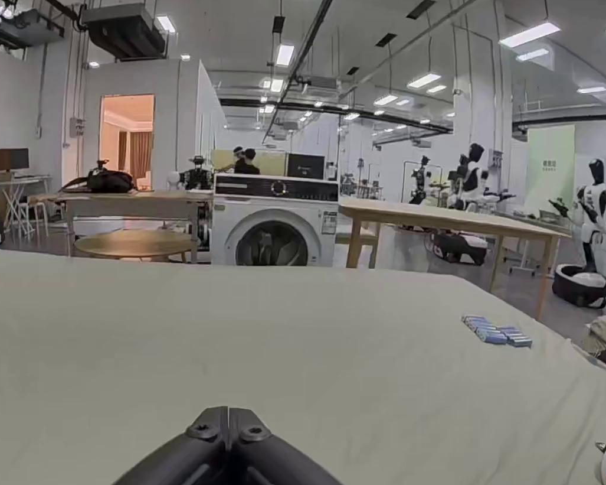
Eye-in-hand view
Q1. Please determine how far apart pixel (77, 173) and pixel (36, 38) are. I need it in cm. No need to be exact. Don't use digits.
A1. two hundred eighty-one centimetres

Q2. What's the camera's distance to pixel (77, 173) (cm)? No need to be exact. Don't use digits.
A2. five hundred forty-three centimetres

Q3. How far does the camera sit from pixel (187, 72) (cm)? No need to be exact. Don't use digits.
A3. five hundred seventy centimetres

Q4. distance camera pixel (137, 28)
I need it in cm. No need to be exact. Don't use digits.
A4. four hundred twenty-five centimetres

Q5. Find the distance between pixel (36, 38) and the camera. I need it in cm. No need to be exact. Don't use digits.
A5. three hundred eighty-six centimetres

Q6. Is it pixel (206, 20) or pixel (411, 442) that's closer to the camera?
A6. pixel (411, 442)

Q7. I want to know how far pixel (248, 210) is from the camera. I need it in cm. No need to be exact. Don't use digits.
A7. one hundred fifty-one centimetres

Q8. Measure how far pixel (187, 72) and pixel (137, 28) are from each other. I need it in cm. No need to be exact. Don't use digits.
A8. one hundred fifty-one centimetres

